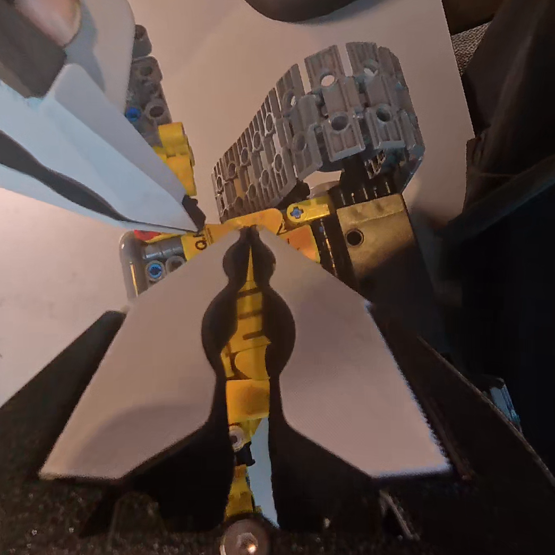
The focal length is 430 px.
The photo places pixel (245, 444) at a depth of 14.9 cm.
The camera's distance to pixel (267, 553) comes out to 5.2 cm.
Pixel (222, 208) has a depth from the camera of 19.5 cm.
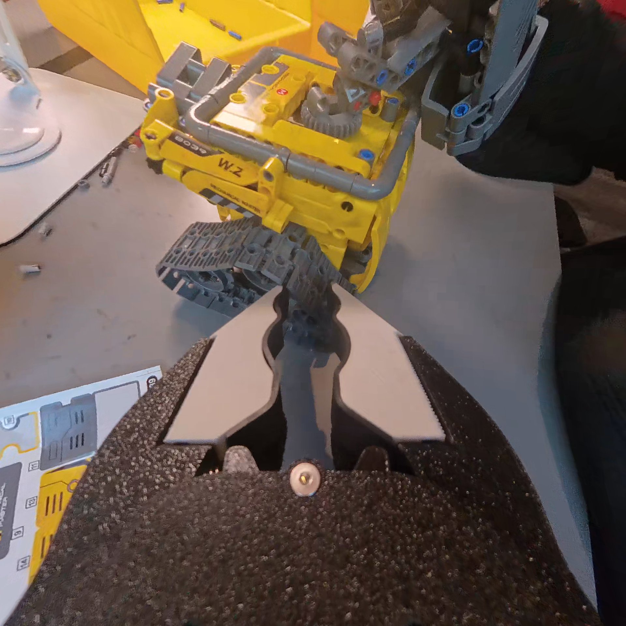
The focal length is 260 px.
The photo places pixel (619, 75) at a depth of 23.8 cm.
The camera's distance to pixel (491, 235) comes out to 26.6 cm.
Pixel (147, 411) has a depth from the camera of 6.9 cm.
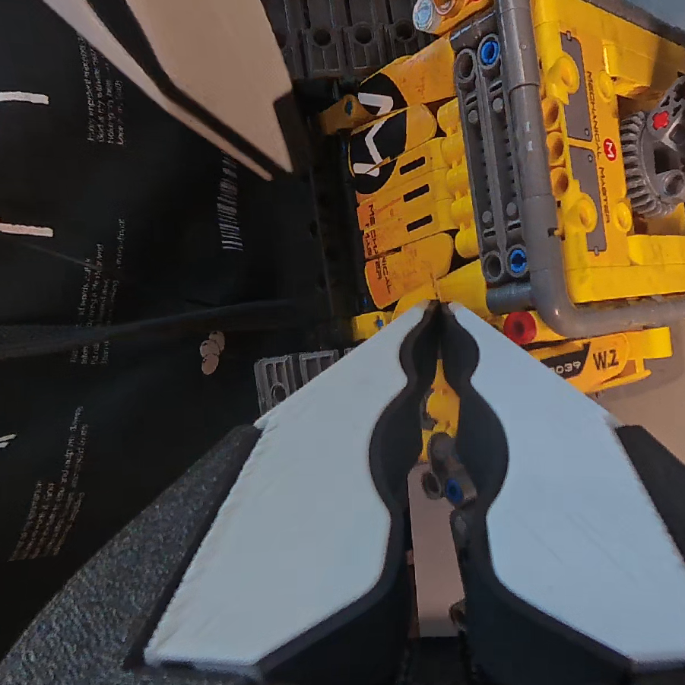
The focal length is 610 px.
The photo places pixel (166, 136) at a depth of 27.9 cm.
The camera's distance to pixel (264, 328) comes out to 28.4 cm.
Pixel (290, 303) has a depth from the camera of 28.3 cm.
